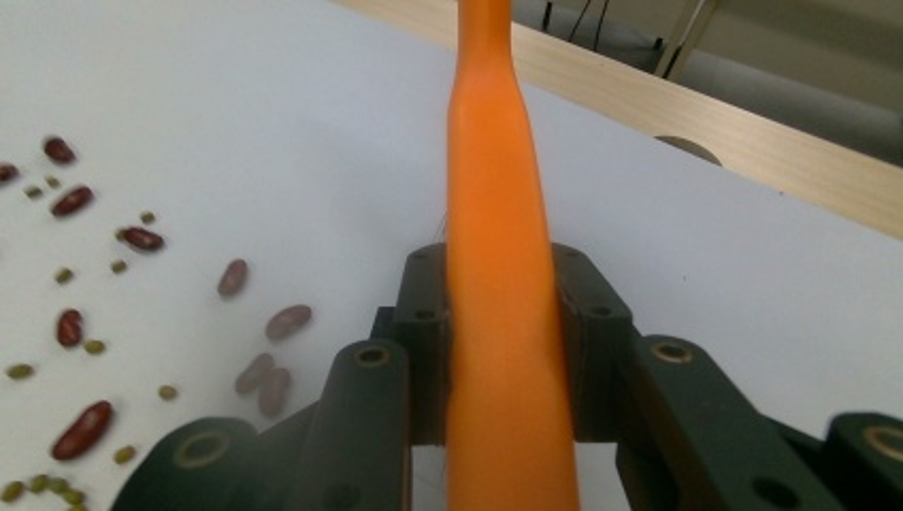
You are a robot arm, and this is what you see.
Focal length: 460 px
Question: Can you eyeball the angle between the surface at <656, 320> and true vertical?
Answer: about 90°

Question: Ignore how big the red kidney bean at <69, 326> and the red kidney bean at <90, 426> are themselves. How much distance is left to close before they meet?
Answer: about 3 centimeters

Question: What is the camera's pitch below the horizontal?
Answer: about 52°

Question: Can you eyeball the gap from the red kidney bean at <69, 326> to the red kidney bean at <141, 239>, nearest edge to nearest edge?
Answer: about 3 centimeters

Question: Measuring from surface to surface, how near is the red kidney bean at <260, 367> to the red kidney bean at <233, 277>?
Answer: about 3 centimeters

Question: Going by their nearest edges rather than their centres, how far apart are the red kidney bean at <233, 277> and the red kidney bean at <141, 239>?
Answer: about 3 centimeters

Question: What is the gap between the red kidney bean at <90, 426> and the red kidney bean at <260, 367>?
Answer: about 3 centimeters

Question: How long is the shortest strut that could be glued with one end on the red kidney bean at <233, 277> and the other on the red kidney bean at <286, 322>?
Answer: about 2 centimeters

